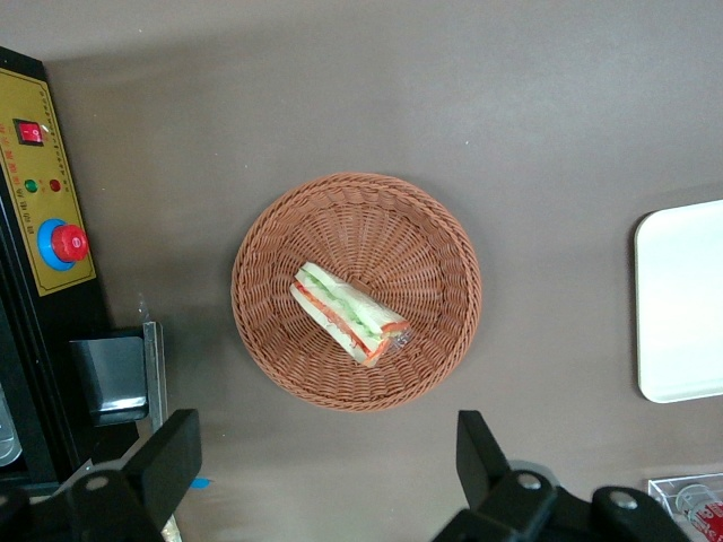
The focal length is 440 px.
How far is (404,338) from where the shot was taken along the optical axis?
56.8cm

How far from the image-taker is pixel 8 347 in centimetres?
42.1

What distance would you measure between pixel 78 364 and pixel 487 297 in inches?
19.66

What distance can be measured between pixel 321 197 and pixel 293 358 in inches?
8.31

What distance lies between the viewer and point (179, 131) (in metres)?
0.524

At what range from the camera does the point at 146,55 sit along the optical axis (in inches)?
19.84

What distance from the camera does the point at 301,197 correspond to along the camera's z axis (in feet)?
1.591

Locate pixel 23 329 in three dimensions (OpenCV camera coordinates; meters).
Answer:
(-0.341, 0.052, 0.434)

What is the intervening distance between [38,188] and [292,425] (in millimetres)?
422

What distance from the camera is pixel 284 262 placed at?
549 millimetres

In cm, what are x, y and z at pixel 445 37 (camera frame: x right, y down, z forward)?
(9.2, -27.1, 49.3)

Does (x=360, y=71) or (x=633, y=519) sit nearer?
(x=633, y=519)

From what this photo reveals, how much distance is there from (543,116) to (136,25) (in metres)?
0.482

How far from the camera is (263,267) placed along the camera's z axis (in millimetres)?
537

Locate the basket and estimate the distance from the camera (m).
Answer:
(428,237), 0.536 m

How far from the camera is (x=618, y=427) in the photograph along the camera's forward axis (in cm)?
61.1

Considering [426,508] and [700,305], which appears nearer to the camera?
[700,305]

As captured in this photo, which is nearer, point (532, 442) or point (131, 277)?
point (131, 277)
